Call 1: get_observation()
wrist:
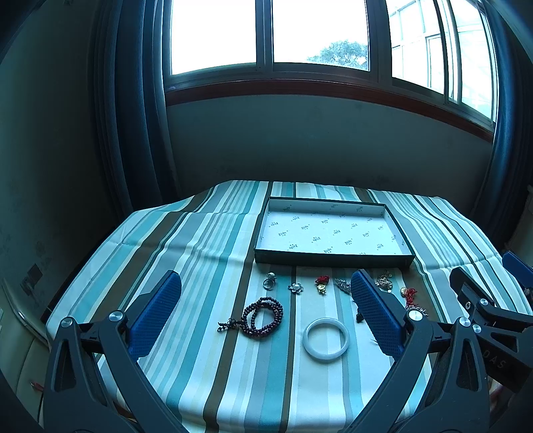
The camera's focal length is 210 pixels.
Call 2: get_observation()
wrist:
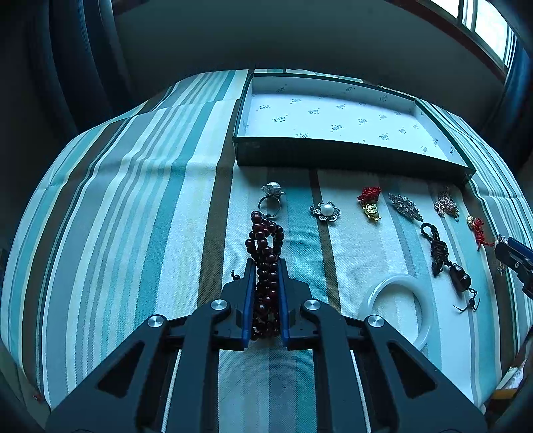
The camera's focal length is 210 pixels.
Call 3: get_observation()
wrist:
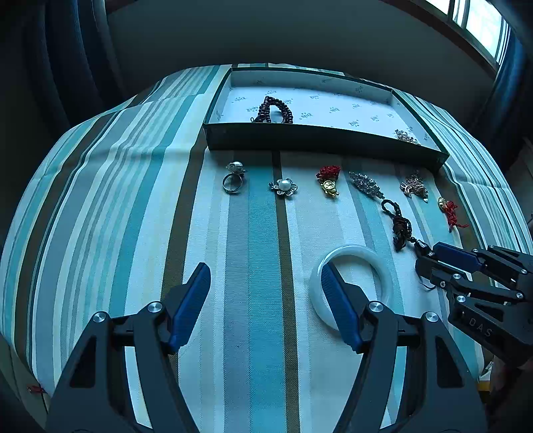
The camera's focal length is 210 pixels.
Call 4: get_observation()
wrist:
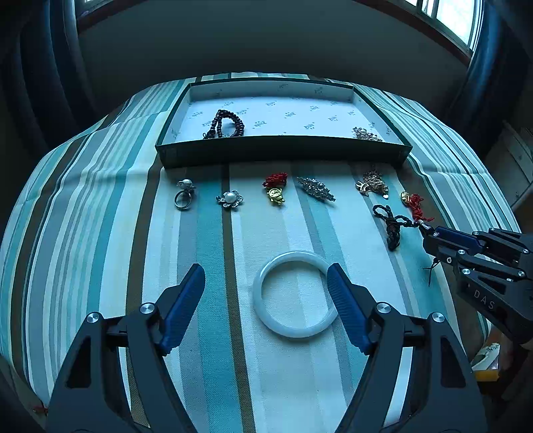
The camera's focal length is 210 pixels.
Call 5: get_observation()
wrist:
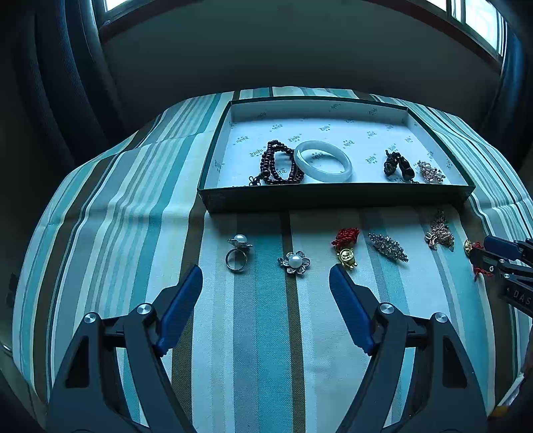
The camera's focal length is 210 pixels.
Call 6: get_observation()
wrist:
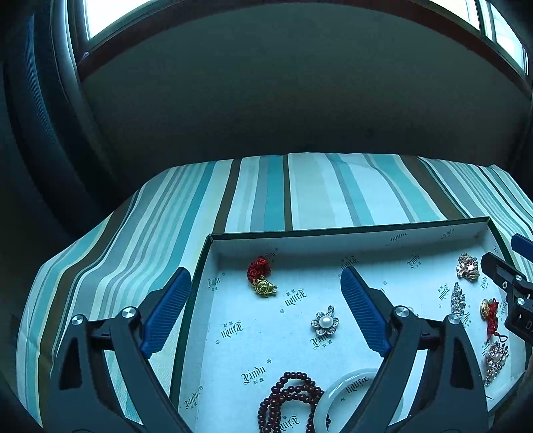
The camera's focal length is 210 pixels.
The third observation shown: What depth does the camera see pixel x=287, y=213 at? 17.7 centimeters
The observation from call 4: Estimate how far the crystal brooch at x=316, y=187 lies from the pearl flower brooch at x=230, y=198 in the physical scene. 8.6 centimeters
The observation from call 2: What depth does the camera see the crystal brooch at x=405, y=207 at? 16.8 centimeters
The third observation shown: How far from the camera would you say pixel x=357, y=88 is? 32.1 centimeters
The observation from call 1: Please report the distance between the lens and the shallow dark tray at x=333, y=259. 35.9 centimeters
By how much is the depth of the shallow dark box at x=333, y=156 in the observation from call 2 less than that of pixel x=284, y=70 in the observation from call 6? 23.3 centimeters
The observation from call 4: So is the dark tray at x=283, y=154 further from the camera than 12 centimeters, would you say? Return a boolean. true
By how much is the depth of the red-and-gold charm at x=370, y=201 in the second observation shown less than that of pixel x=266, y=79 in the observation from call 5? 45.6 centimeters
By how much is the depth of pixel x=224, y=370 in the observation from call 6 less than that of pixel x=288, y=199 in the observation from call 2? 5.5 centimeters
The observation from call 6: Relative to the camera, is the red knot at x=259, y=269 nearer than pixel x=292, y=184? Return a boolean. true
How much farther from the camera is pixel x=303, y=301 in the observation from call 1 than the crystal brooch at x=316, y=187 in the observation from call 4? 11.0 centimeters
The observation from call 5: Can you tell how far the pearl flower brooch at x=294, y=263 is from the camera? 15.9 centimeters
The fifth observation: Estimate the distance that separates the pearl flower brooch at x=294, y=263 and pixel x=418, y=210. 15.7 centimeters
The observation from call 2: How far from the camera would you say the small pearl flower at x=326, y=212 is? 16.5 centimeters
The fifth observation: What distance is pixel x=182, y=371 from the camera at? 11.3 centimeters
